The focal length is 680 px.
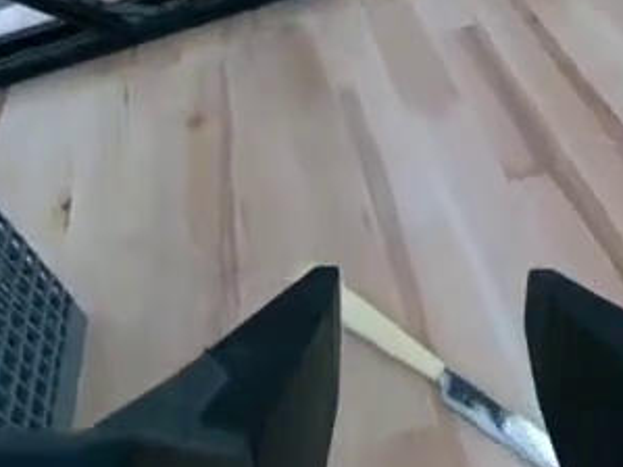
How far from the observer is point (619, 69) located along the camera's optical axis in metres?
0.455

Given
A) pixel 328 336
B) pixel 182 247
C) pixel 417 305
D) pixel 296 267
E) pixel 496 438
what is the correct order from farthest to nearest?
pixel 182 247, pixel 296 267, pixel 417 305, pixel 496 438, pixel 328 336

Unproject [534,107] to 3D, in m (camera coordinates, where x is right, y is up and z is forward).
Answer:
(0.157, 0.088, 0.456)

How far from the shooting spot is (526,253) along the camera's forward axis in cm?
38.1

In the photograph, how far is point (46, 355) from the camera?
15.52 inches

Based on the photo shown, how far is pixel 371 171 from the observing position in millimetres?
459

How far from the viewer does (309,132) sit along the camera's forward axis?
50.5cm

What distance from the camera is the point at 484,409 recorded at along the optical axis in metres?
0.328

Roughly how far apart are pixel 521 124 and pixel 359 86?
0.137 meters

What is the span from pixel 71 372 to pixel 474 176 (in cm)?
27.1

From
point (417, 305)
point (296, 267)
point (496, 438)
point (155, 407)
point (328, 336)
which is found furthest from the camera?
point (296, 267)

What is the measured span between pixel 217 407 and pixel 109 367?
37.1 centimetres

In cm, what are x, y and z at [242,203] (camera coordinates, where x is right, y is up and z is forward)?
(-4.6, 2.2, 47.5)

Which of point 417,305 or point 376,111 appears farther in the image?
point 376,111

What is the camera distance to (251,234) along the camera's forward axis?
1.487 feet

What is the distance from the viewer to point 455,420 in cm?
33.2

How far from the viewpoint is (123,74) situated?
0.635 meters

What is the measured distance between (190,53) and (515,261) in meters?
0.382

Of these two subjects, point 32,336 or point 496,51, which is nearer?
point 32,336

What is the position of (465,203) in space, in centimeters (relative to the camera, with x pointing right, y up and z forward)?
(9.7, 1.9, 41.8)

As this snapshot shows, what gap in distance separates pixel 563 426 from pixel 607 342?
0.71 inches

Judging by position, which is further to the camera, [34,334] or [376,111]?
[376,111]

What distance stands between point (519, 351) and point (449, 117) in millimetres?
192
